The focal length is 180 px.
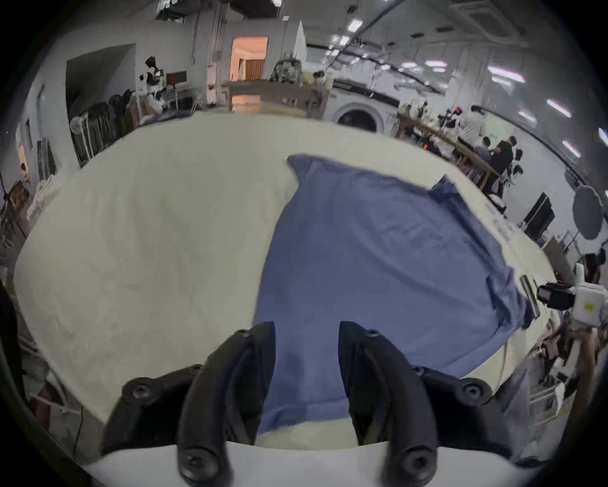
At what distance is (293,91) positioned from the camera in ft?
3.640

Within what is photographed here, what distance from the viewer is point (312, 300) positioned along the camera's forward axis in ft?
0.644

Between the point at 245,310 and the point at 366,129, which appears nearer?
the point at 245,310

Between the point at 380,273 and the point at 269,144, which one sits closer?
the point at 380,273

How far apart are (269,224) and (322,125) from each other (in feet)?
2.447

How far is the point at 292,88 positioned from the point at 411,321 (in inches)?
63.40

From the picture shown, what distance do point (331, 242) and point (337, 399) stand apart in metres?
0.196

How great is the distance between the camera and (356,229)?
27.9cm

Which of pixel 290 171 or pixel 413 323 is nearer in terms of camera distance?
pixel 413 323

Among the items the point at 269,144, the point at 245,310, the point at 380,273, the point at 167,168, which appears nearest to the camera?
the point at 245,310

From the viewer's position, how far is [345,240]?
0.852 ft

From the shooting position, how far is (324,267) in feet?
0.741

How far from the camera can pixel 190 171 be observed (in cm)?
31.4

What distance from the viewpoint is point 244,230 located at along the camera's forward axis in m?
0.241

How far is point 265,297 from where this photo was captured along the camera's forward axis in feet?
0.618

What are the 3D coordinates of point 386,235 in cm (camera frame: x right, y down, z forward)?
(13.8, -1.4, 28.4)

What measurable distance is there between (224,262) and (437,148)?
15.558 ft

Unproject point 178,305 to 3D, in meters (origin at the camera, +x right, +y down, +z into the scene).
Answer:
(-0.138, 0.067, 0.159)

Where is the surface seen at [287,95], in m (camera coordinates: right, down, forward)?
(-0.136, -1.212, 1.147)

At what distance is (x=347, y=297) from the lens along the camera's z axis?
0.205 m

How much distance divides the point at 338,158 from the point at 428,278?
37.9 centimetres

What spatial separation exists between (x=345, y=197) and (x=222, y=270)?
0.814 ft

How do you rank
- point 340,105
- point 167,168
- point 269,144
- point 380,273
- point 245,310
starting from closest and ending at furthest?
1. point 245,310
2. point 380,273
3. point 167,168
4. point 269,144
5. point 340,105
